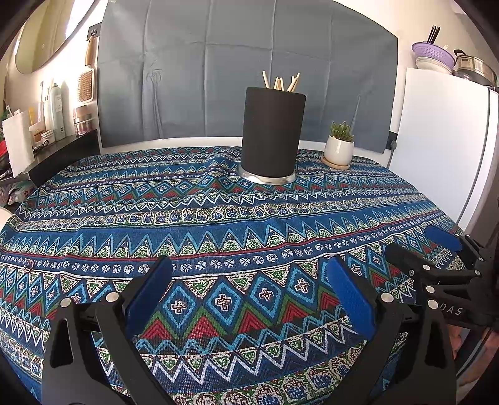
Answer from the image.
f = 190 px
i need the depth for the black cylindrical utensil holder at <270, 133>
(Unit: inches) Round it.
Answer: 12 in
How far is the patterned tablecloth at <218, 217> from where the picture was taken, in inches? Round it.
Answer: 9 in
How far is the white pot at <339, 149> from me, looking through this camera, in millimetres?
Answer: 432 mm
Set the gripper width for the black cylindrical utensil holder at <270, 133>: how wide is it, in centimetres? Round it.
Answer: 10 cm
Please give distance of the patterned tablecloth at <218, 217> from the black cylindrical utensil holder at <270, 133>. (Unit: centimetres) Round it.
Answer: 16 cm
